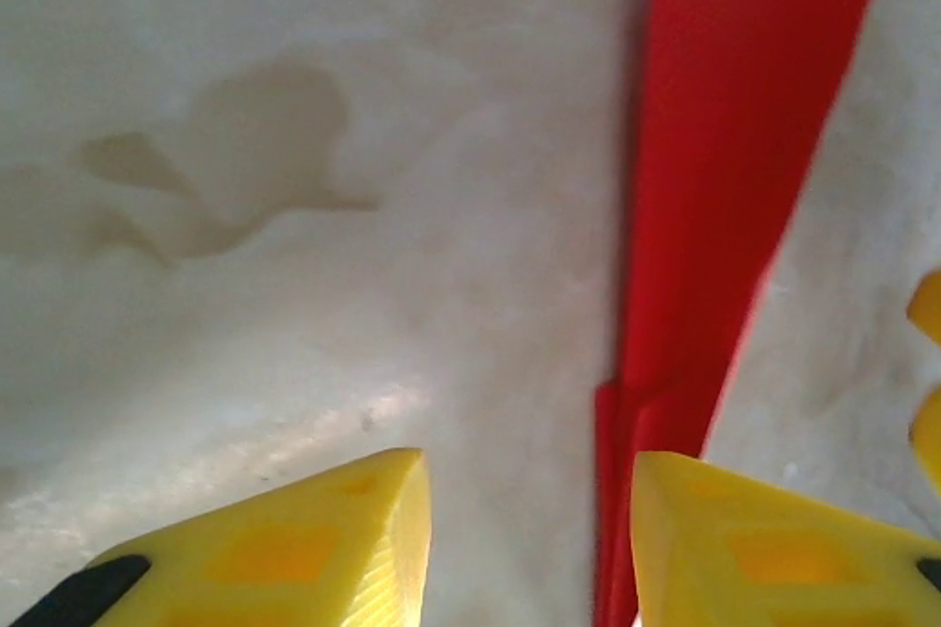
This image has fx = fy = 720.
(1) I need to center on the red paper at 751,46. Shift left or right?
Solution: Should be right.
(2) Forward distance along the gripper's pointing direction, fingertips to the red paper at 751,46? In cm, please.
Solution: 11 cm more.
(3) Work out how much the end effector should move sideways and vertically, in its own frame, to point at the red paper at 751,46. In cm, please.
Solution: It's 5 cm to the right and 4 cm up.
